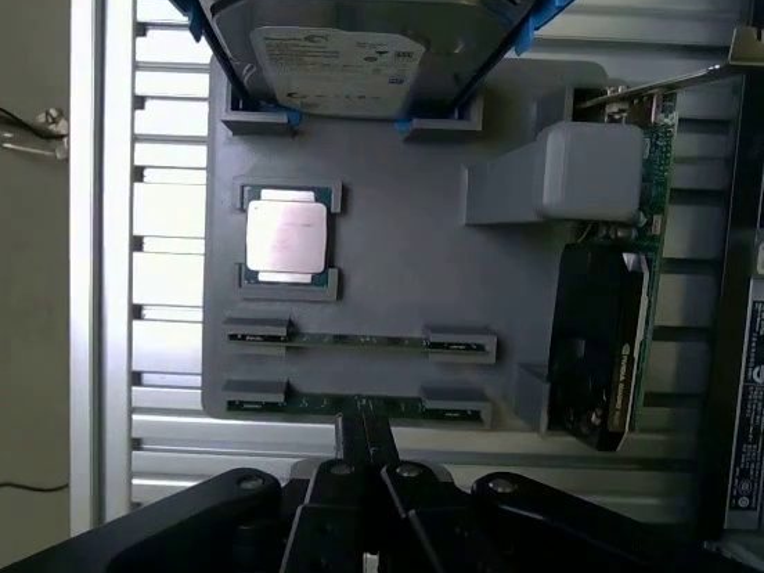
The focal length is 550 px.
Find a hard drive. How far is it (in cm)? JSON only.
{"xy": [335, 54], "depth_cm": 19.7}
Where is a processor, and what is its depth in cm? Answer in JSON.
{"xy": [284, 234], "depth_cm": 29.0}
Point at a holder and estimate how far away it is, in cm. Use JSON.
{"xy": [432, 283], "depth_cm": 30.4}
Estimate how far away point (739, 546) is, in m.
0.307
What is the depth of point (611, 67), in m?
0.302
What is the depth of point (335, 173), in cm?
30.1
